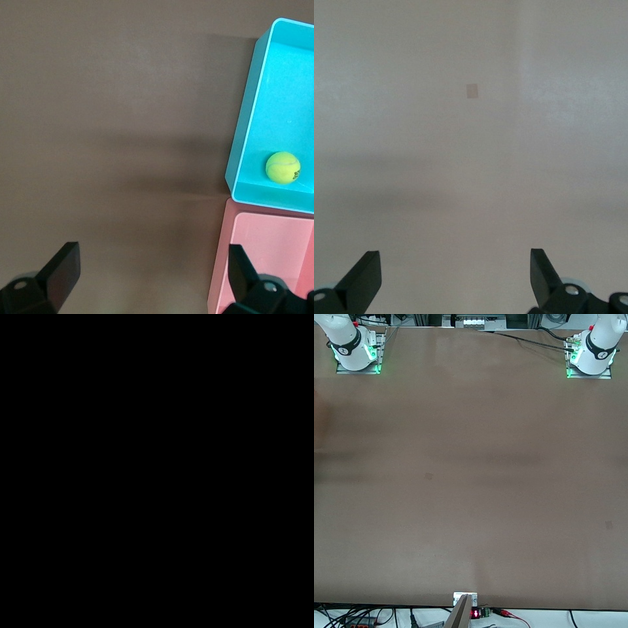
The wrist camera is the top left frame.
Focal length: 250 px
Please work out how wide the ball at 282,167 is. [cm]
6.6 centimetres
